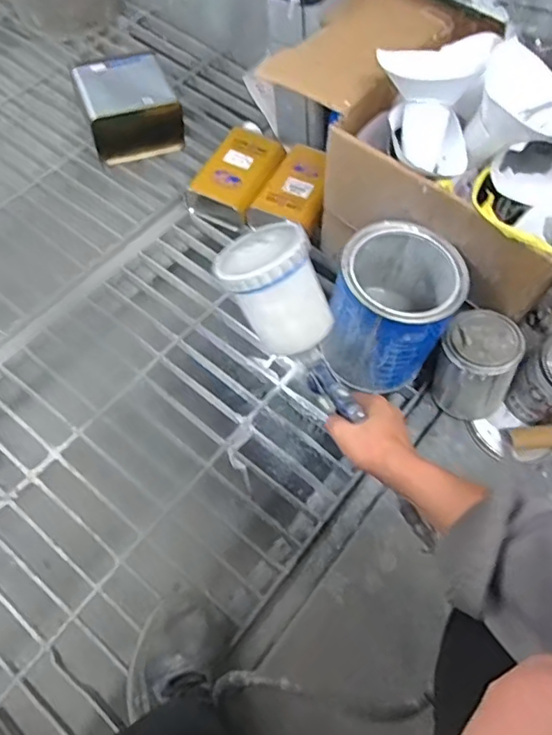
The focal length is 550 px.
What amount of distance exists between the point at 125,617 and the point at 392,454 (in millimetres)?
412

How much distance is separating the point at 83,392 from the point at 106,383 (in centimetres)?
3.6

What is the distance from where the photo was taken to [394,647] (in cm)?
71.0

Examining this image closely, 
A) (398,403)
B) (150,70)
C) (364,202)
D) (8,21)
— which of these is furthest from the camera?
(8,21)

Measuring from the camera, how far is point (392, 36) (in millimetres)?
873

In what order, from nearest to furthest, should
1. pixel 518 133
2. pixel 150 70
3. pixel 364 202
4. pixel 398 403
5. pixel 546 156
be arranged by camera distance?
pixel 518 133, pixel 546 156, pixel 364 202, pixel 398 403, pixel 150 70

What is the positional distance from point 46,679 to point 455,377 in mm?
654

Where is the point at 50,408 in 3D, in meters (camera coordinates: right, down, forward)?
(-0.338, 0.061, 0.829)

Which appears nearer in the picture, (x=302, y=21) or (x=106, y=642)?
(x=106, y=642)

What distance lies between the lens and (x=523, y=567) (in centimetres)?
41.3

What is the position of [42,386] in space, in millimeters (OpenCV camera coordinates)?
(-358, 29, 847)

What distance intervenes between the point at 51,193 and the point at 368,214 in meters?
0.596

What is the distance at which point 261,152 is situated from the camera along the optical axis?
1.021 meters

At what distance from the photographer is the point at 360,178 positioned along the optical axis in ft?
2.570

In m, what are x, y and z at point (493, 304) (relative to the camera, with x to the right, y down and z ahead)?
(0.306, -0.089, 0.781)

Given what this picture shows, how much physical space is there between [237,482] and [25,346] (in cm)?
40.2

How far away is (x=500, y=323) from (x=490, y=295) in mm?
43

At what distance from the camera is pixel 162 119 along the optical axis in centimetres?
101.6

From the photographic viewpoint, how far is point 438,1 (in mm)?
860

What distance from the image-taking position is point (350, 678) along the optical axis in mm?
690

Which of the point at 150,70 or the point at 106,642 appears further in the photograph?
the point at 150,70

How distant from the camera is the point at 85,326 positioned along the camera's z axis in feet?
2.941

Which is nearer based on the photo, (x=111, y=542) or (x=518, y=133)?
(x=518, y=133)
